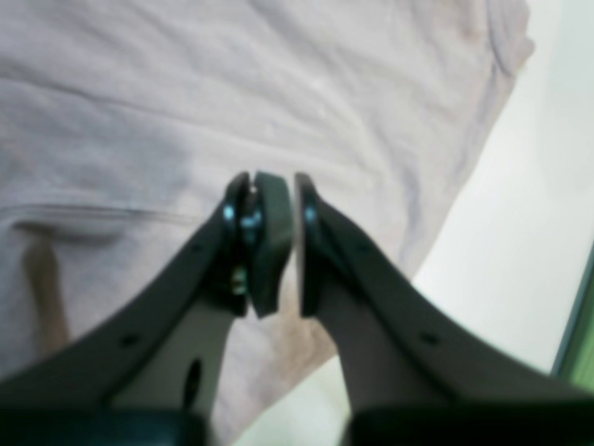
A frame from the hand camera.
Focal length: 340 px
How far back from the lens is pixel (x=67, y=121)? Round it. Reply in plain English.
Depth: 14 centimetres.

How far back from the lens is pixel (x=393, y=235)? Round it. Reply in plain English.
Depth: 20 centimetres.

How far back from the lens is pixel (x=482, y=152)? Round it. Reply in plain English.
Depth: 21 centimetres.

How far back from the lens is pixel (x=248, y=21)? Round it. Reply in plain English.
Depth: 17 centimetres.

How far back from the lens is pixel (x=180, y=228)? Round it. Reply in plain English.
Depth: 16 centimetres.

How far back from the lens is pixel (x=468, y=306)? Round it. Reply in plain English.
Depth: 22 centimetres.

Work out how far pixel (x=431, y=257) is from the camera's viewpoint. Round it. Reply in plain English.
Approximately 21 centimetres.

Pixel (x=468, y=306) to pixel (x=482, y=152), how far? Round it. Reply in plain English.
Roughly 10 centimetres in a straight line.

